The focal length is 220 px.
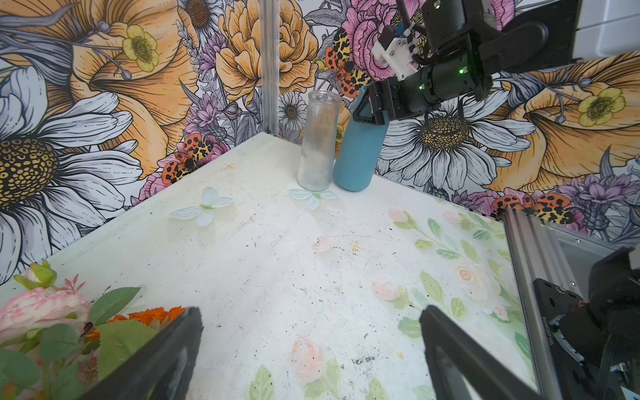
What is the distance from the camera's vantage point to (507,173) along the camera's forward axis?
0.542m

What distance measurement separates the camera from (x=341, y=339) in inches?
12.34

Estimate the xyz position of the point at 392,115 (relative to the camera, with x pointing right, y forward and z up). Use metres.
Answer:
(0.136, 0.378, 0.122)

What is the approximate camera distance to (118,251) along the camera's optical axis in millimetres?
379

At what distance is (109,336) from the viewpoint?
8.96 inches

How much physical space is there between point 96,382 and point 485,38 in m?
0.570

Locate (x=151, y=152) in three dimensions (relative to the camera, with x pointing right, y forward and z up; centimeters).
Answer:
(-33.6, 47.1, 7.8)

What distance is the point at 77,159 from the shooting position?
0.368m

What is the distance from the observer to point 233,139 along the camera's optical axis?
68.0 centimetres

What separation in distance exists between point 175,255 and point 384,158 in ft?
1.869

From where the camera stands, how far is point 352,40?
1.827 ft

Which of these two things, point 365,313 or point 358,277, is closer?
point 365,313

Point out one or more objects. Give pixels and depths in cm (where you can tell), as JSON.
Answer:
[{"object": "glass vase", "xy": [318, 138]}, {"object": "blue vase", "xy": [358, 156], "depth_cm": 49.9}]

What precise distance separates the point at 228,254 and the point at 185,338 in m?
0.331

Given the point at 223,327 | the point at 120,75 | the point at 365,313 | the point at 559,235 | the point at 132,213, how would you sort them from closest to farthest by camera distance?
the point at 223,327
the point at 365,313
the point at 120,75
the point at 132,213
the point at 559,235

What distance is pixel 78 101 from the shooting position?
0.346 meters

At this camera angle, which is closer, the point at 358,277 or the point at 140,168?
the point at 358,277

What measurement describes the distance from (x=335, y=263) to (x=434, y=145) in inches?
16.18
